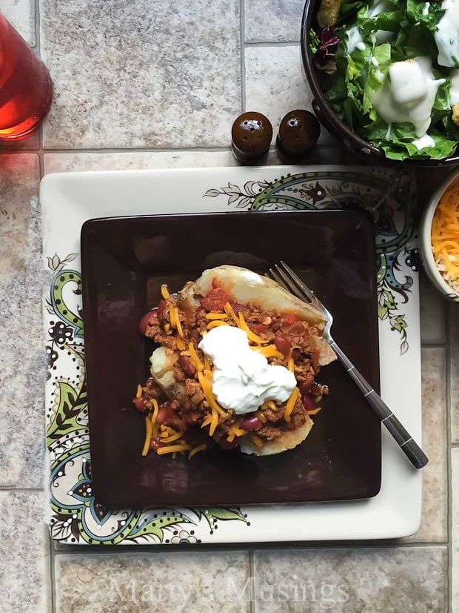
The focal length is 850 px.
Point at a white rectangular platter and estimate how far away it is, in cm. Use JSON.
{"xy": [209, 199], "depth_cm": 63.8}
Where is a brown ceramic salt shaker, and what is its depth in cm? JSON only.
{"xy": [297, 134], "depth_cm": 61.7}
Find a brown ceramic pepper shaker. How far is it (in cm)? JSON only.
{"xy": [251, 136], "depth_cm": 61.5}
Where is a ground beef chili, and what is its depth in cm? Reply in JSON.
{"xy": [193, 392], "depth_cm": 59.1}
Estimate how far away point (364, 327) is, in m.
0.627
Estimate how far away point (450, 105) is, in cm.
58.0
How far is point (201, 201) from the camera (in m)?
0.637
